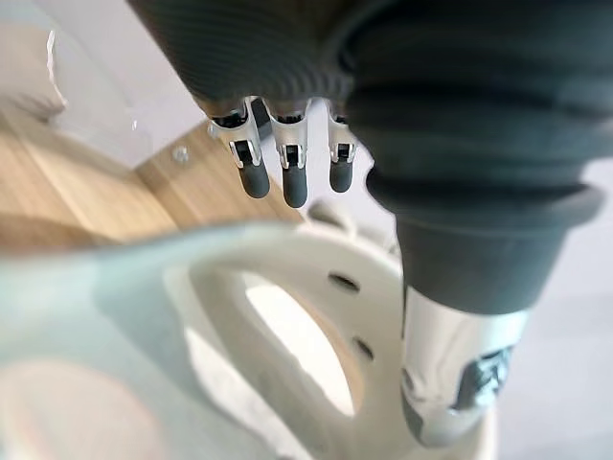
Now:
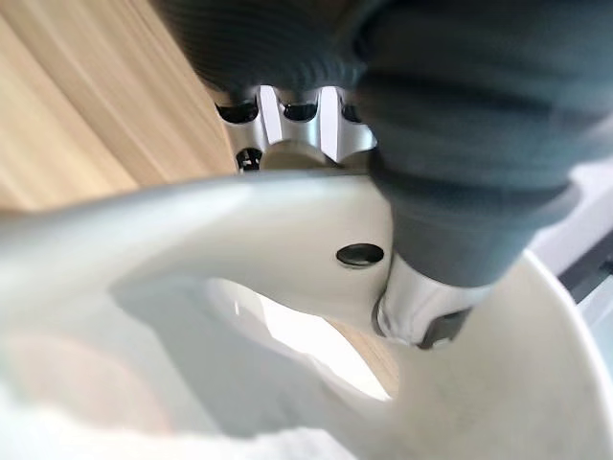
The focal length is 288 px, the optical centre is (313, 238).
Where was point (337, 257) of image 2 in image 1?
moved
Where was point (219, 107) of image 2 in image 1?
on the gripper
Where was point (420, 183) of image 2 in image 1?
on the gripper
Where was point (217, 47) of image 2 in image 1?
on the gripper
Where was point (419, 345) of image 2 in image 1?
on the gripper
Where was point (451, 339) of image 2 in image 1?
on the gripper
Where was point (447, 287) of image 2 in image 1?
on the gripper
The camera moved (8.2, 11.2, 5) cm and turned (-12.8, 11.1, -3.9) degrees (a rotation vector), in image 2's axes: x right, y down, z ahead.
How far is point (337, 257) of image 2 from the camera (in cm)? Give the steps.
Match in image 1: it moved, so can't triangulate
Estimated depth ≈ 8.9 cm
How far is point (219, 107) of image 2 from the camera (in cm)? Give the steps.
Match in image 1: it moves with the camera, so can't triangulate
Estimated depth ≈ 11.1 cm
